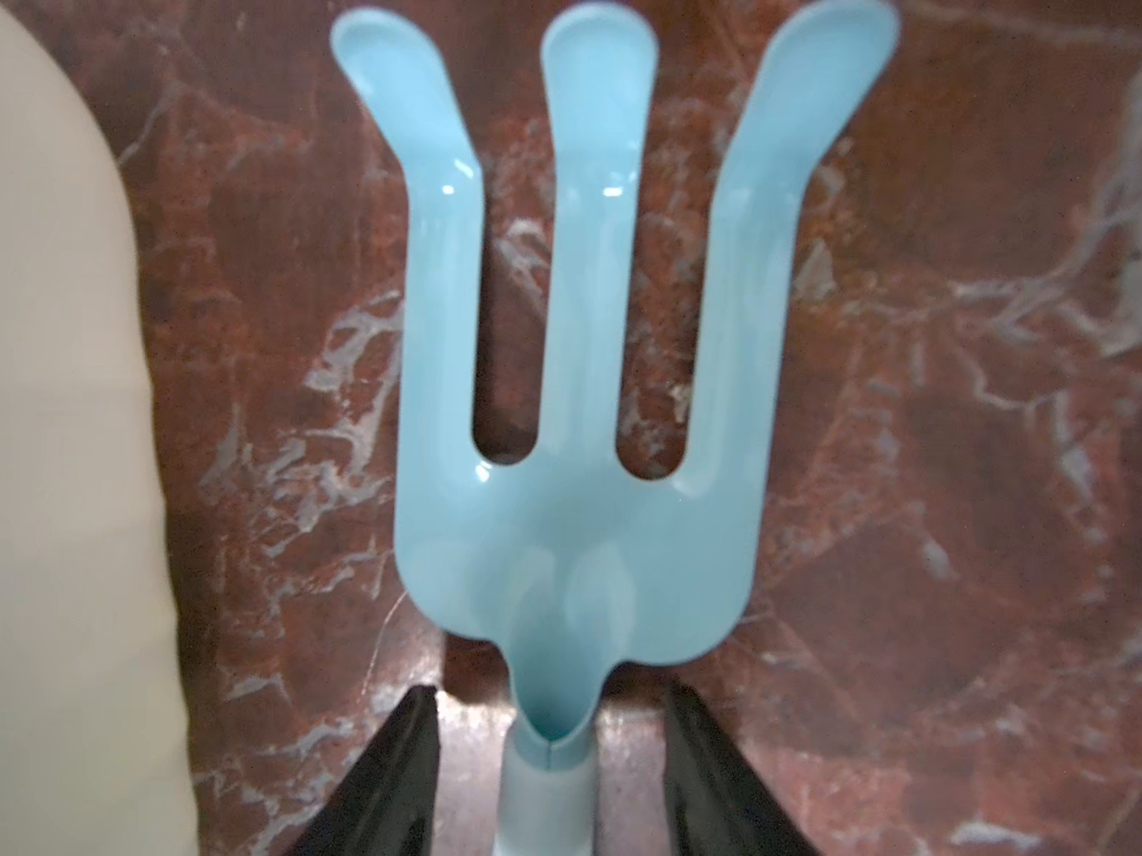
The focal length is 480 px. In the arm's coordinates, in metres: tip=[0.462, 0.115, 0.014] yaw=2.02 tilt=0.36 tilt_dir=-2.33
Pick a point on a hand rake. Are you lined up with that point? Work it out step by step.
Hand rake: pixel (574, 370)
Where the gripper would land: (549, 705)
Offset right in the image ≈ 0.004 m
Offset up in the image ≈ 0.061 m
Image right, in the arm's axes = (cos(yaw), sin(yaw)) = (cos(2.02), sin(2.02)) = (-0.434, 0.901)
Image up, in the arm's axes = (-sin(yaw), cos(yaw)) = (-0.901, -0.434)
Move = offset right * image right + offset up * image up = 0.004 * (-0.434, 0.901) + 0.061 * (-0.901, -0.434) = (-0.057, -0.023) m
Goal = tip + move = (0.462, 0.115) + (-0.057, -0.023) = (0.405, 0.092) m
Distance to move = sqrt((-0.057)^2 + (-0.023)^2) = 0.061 m
Lined up (within 0.02 m)? 0.061 >= 0.02, so no
